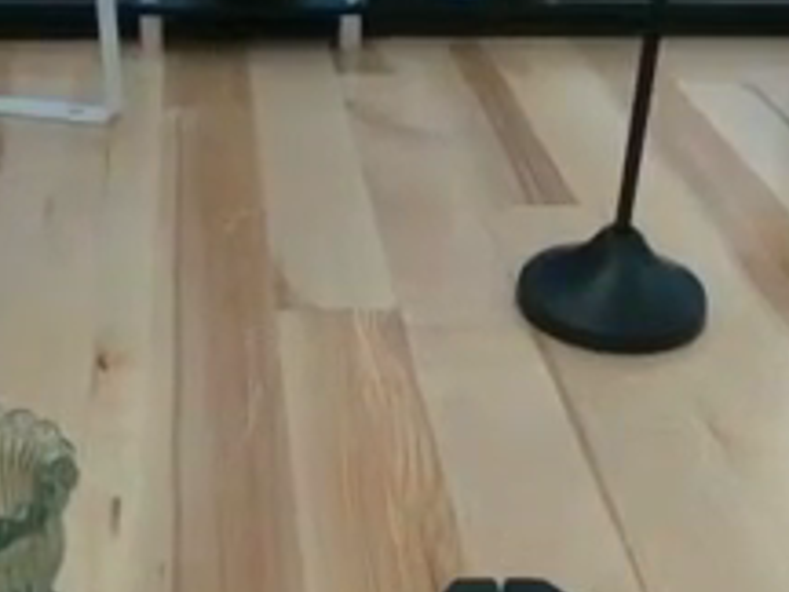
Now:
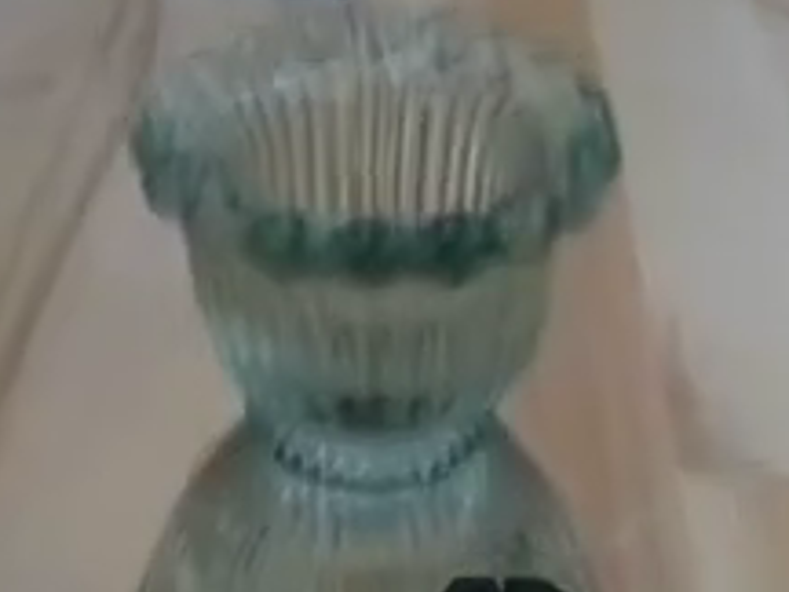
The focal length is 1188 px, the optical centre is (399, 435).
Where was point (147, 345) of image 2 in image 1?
[19, 282]
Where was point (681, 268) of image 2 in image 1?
[290, 237]
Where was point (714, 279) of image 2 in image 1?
[306, 241]
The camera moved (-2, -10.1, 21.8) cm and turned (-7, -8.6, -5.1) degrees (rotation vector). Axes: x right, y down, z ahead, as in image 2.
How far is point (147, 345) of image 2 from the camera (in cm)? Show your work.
In image 1: (19, 282)
Lens distortion: small
Without the rotation = (19, 282) rotated by (7, 8.6, 5.1) degrees = (222, 114)
Disparity in y = 114 - 345 = -231 px
Pixels from centre = 114 - 435 = -321 px
Depth = (focal length × move down - pixels from centre × move ahead) / disparity = (1188 × (-10.1) - (-321) × 21.8) / (-231) = (-11998.8 - (-6997.8)) / (-231) = -5001 / (-231) = 21.6 cm
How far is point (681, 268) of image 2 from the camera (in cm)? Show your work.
In image 1: (290, 237)
Lens distortion: small
Without the rotation = (290, 237) rotated by (7, 8.6, 5.1) degrees = (493, 83)
Disparity in x = 493 - 681 = -188 px
Pixels from centre = 493 - 399 = 94 px
Depth = (focal length × move right - pixels from centre × move ahead) / disparity = (1188 × (-2) - 94 × 21.8) / (-188) = (-2376 - 2049.2) / (-188) = -4425.2 / (-188) = 23.5 cm
